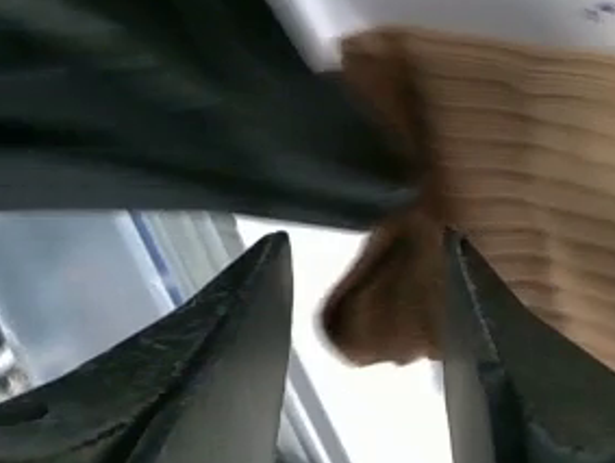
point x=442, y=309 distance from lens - 17.6 centimetres
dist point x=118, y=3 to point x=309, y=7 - 8.3 centimetres
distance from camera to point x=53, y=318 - 59.6 centimetres
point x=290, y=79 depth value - 15.3 centimetres
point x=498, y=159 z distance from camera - 15.9 centimetres
